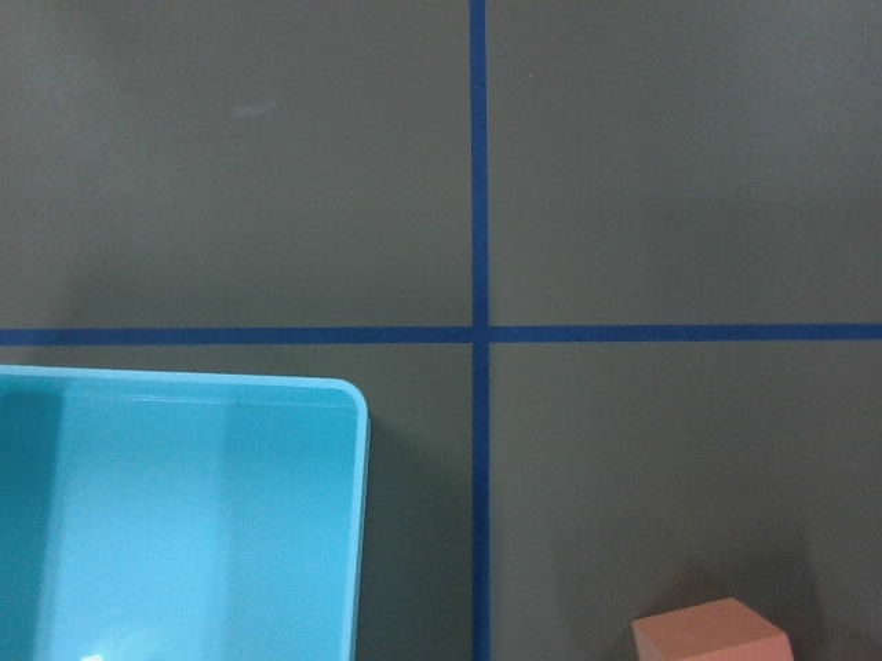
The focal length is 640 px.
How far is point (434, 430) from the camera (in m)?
0.39
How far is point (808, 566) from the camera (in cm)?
37.9
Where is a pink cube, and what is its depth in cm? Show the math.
Pixel: (721, 630)
Edges: (633, 630), (780, 630)
Size in the image = 780 − 633 = 147 px
Real size ≈ 7.7 cm
Distance from the camera = focal length × real size / size in the image = 640 × 7.7 / 147 = 33.5 cm
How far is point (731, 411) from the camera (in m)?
0.39
